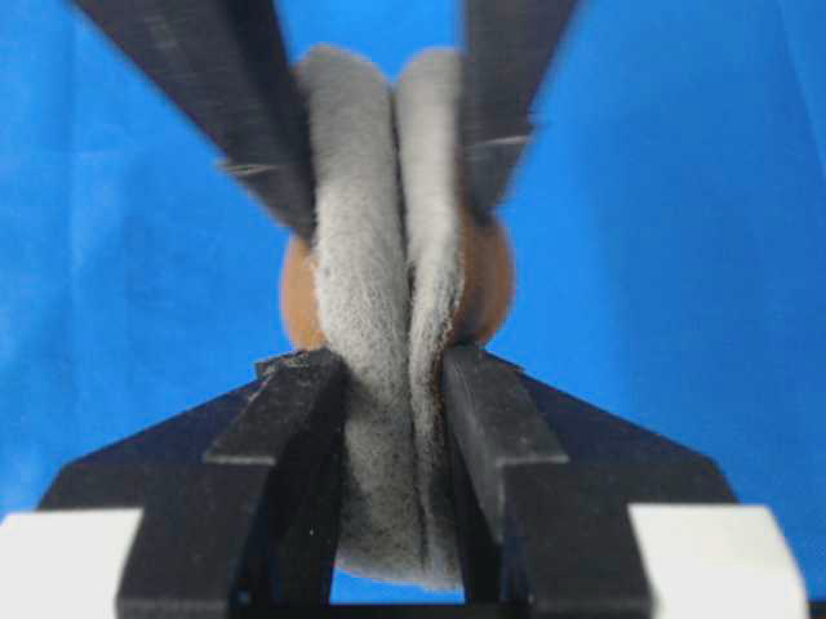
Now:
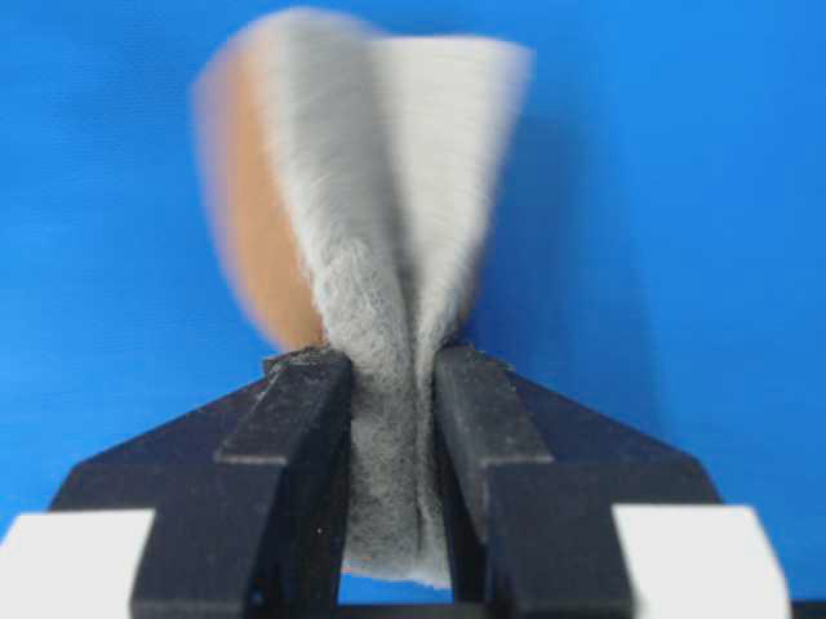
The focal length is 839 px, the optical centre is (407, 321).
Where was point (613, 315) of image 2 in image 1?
hidden
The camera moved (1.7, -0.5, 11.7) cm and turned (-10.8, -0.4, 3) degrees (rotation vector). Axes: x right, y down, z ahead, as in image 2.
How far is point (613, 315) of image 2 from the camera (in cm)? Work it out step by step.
Match in image 1: hidden, so can't triangulate
Depth by eye ~ 16.9 cm
